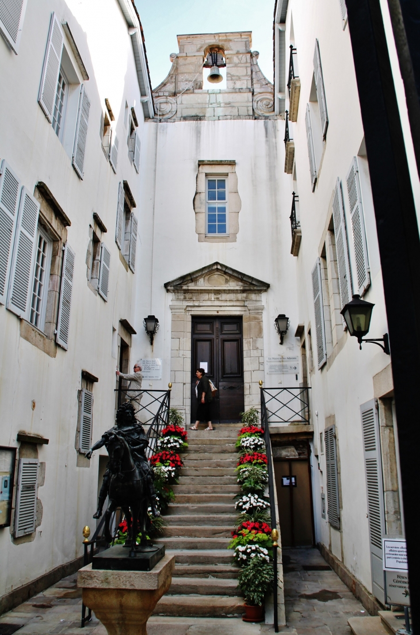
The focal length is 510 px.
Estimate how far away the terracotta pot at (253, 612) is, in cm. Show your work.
Edge pixels: (242, 616), (264, 616)
Real size ≈ 24.6 cm
Size in pixels = 264 − 242 = 22 px
Depth = focal length × real size / size in pixels = 510 × 24.6 / 22 = 570.3 cm
